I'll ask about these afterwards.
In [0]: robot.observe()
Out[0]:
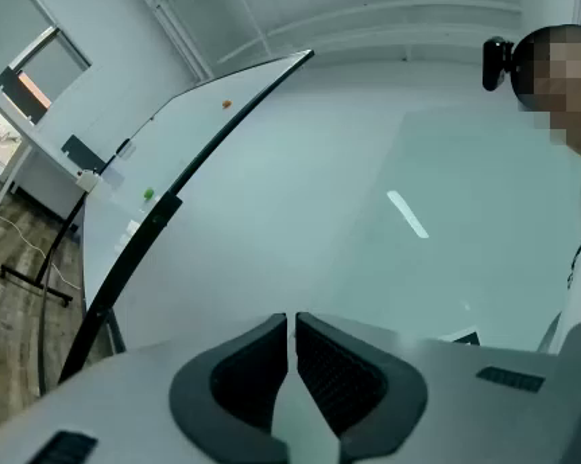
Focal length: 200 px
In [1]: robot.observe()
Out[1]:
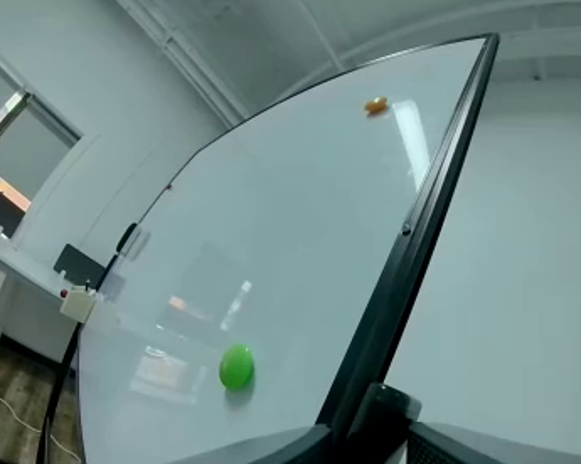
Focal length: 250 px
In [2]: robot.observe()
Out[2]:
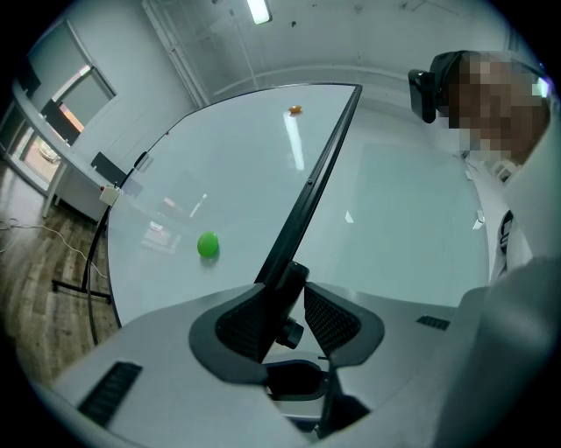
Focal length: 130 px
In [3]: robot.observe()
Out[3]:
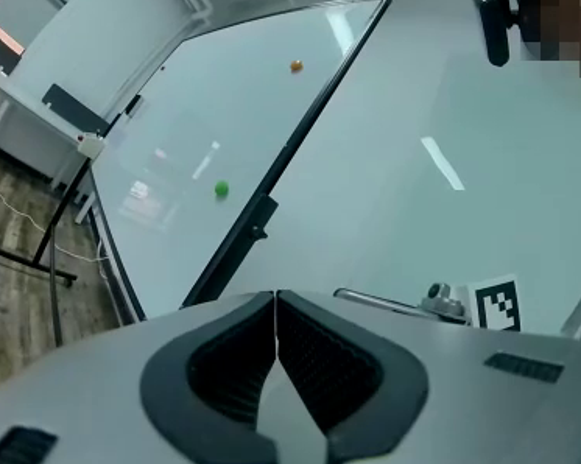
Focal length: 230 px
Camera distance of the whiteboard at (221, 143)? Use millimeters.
440 millimeters
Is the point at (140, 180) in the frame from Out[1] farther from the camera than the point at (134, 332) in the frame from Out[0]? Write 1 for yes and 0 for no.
1
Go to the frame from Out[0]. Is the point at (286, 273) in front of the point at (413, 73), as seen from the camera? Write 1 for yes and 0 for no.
1
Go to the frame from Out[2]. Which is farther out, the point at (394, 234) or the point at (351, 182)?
the point at (351, 182)
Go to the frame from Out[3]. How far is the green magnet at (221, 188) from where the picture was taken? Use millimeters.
400 millimeters
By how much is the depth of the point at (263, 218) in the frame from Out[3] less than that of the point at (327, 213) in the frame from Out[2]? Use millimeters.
433 millimeters
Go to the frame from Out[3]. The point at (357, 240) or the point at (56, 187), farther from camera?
the point at (56, 187)
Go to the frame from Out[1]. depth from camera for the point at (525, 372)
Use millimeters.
392 millimeters
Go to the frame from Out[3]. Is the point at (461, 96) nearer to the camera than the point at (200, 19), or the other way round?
the point at (461, 96)
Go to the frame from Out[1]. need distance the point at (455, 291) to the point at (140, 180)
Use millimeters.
2627 millimeters
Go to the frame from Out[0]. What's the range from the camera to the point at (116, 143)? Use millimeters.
2006 millimeters
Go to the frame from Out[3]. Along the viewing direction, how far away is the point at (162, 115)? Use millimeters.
623 millimeters
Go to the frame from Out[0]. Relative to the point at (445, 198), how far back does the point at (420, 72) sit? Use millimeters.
532 millimeters
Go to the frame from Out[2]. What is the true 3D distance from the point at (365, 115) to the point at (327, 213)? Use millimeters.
1584 millimeters
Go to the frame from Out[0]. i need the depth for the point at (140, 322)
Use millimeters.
1130 millimeters
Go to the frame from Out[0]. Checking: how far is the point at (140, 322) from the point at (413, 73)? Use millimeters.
2816 millimeters
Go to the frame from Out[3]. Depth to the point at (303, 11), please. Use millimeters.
474 millimeters
